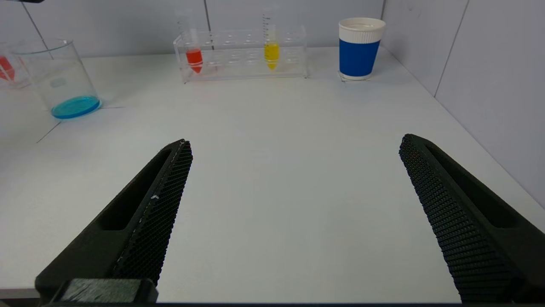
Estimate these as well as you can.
Quick one: depth of the surface at (354, 69)? Tell me briefly. Answer: Estimated at 19.2 inches.
is the surface at (357, 277) more distant from the lens than the surface at (474, 136) Answer: No.
delta depth the surface at (200, 234) vs the surface at (64, 281)? Tell me briefly. Answer: Roughly 7.6 inches.
distance from camera to the surface at (60, 158)? Tell me briefly. Answer: Looks like 14.1 inches.
